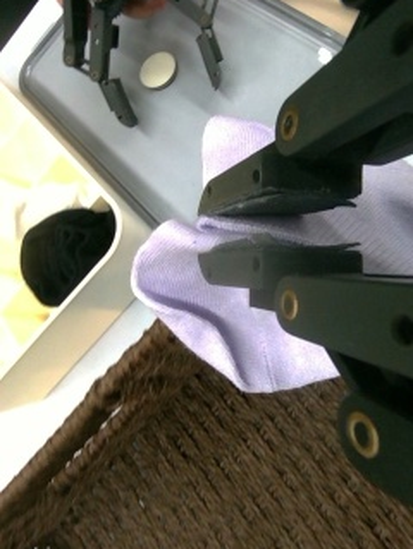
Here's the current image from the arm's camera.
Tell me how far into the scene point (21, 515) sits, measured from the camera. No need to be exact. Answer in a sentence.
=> From the viewpoint of this photo, point (21, 515) is 19 cm away.
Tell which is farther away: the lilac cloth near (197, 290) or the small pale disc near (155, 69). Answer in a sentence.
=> Between the lilac cloth near (197, 290) and the small pale disc near (155, 69), the more distant from the lens is the small pale disc.
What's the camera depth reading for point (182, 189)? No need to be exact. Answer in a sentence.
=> The z-distance from the camera to point (182, 189) is 30 cm.
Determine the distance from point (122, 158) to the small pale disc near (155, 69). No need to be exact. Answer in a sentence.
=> Point (122, 158) and the small pale disc near (155, 69) are 9 cm apart.
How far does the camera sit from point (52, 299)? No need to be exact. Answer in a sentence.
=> The camera is separated from point (52, 299) by 24 cm.
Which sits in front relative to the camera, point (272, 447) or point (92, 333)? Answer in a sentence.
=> In the comparison between point (272, 447) and point (92, 333), the closer to the camera is point (272, 447).
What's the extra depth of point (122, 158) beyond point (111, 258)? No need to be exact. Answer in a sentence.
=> The extra depth of point (122, 158) over point (111, 258) is 10 cm.
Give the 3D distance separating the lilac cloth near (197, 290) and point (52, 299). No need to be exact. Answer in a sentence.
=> distance from the lilac cloth near (197, 290) to point (52, 299) is roughly 16 cm
